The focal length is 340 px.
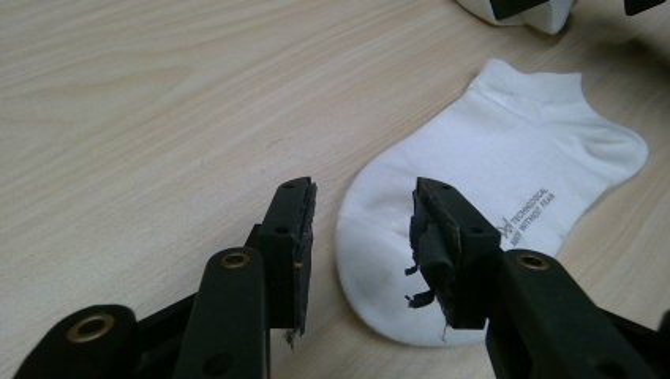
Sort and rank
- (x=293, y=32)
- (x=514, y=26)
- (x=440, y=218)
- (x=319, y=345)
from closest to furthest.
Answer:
(x=440, y=218) < (x=319, y=345) < (x=293, y=32) < (x=514, y=26)

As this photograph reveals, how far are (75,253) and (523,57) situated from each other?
9.94 inches

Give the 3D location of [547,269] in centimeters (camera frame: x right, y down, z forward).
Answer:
(4.2, 1.6, 6.7)

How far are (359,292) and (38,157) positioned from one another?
0.134 m

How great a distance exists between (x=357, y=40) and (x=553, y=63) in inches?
5.02

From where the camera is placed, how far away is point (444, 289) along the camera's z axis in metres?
0.078

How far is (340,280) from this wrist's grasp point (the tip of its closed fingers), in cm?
3.1

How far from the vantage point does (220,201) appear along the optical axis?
0.135 metres

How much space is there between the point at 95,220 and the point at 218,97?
73mm

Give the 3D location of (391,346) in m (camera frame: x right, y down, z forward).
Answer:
(0.019, 0.055, 0.119)

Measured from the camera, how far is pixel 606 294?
0.142 metres

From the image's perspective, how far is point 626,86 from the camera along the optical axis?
0.217m

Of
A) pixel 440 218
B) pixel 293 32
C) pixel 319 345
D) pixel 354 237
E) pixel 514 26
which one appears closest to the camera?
pixel 440 218

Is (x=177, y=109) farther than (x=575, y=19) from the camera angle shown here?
No

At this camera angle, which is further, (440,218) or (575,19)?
(575,19)

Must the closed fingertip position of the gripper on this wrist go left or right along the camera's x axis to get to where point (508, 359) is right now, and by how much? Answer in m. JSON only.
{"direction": "right", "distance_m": 0.023}

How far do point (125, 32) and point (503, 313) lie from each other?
0.202m

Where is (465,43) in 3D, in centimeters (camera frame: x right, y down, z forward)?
(8.1, -9.1, 21.2)

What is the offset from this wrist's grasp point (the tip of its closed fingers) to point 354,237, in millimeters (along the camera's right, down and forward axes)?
(-2, 12, 23)

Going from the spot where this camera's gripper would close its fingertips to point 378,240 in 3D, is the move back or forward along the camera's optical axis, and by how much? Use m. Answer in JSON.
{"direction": "forward", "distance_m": 0.024}

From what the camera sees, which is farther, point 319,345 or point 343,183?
point 343,183

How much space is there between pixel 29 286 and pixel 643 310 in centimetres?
23.0

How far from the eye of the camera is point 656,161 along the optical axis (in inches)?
7.35

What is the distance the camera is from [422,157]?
0.523 feet

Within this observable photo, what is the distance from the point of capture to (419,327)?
0.404ft

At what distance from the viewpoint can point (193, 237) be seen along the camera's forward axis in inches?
4.99

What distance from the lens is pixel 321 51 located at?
0.614ft
